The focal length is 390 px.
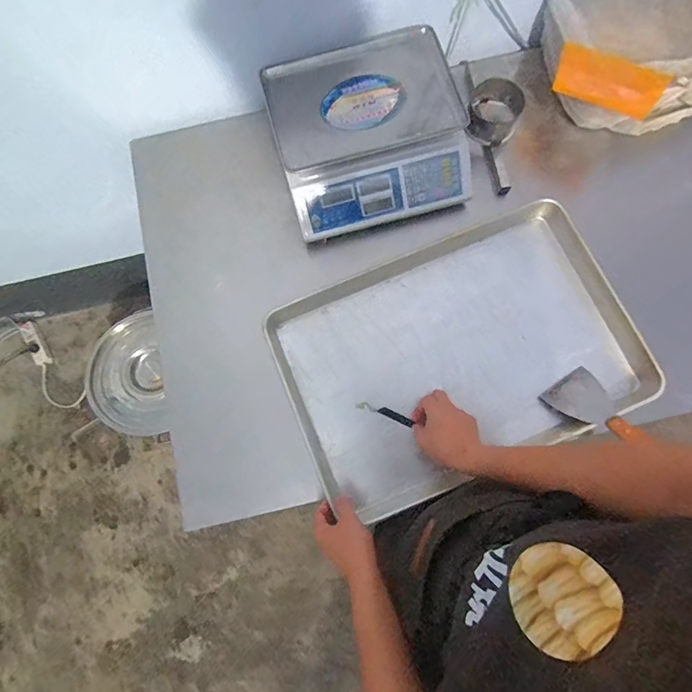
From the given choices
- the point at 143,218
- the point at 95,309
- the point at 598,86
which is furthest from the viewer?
the point at 95,309

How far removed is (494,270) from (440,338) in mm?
177

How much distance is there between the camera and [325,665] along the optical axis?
4.523 feet

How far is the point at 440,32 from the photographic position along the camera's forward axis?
0.79 metres

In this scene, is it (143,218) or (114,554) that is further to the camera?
(114,554)

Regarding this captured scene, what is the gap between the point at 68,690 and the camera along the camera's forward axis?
1385mm

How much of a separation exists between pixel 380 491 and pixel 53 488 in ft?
4.68

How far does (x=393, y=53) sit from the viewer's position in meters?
0.75

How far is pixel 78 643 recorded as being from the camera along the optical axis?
141.0cm

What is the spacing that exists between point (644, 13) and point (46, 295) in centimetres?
201.1

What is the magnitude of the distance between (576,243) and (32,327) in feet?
6.23

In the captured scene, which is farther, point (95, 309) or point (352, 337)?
point (95, 309)

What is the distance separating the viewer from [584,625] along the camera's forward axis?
288mm

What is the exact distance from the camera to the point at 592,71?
70.2cm

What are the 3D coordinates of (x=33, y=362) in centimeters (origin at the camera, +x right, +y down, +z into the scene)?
(-126.1, 6.5, 158.4)

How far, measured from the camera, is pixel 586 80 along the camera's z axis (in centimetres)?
70.1

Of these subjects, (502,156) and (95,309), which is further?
(95,309)

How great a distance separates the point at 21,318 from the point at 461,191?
1746 mm

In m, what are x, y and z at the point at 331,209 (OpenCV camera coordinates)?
(-0.028, -0.255, 0.729)

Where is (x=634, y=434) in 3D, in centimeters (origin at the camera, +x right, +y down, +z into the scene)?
(45.3, 13.9, 61.6)

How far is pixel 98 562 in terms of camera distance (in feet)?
4.74

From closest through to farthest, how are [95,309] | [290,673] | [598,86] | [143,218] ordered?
[598,86] → [143,218] → [290,673] → [95,309]

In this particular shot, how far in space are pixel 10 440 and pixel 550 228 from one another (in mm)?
1947
